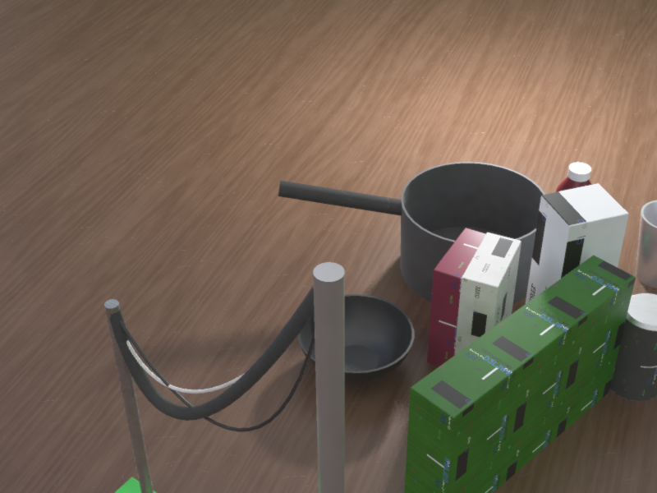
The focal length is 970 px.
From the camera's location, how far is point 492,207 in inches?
56.07

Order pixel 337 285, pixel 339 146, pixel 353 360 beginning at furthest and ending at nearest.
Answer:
pixel 339 146
pixel 353 360
pixel 337 285

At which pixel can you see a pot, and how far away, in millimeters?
(447, 214), 1439 millimeters

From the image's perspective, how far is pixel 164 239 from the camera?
1.45 meters

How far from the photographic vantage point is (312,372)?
3.992ft

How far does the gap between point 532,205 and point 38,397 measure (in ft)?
2.33

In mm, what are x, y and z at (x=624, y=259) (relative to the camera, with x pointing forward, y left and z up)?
(1395, -427, -18)

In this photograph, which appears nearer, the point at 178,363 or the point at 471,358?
the point at 471,358

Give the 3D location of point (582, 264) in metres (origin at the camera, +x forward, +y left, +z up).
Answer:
(1.092, -0.287, -0.021)

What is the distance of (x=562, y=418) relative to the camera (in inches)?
43.80

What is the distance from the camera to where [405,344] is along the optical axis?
1.21 metres

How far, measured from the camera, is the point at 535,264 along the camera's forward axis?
1.17 meters

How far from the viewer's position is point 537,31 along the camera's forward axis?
79.24 inches

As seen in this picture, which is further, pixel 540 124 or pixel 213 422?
pixel 540 124

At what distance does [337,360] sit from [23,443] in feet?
1.93

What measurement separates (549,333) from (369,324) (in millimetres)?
311

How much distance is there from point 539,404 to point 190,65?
1127 millimetres

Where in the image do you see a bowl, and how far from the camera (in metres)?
(369, 338), 1.255 metres

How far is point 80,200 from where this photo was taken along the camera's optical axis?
5.022ft
